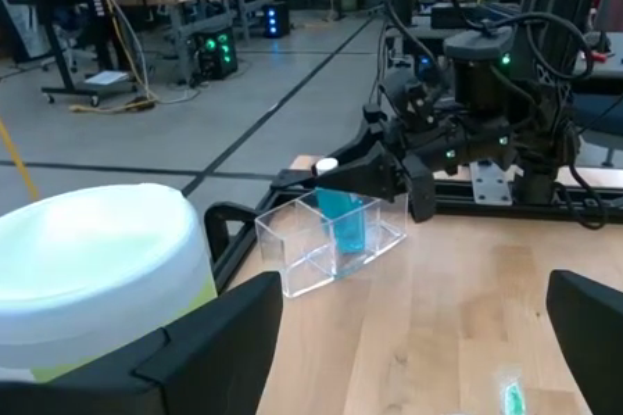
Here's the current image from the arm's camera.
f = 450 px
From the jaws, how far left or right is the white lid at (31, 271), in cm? About 14.4 centimeters to the left.
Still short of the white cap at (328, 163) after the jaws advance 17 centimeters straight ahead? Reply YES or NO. YES
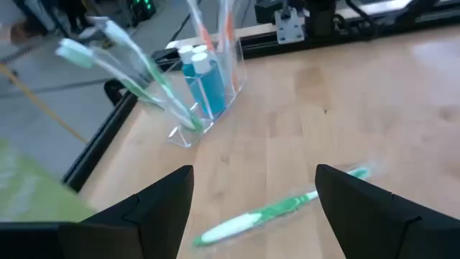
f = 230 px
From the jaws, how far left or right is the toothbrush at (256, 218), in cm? About 1.4 centimeters to the right.
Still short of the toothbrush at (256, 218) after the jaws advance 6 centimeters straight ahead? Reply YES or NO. YES
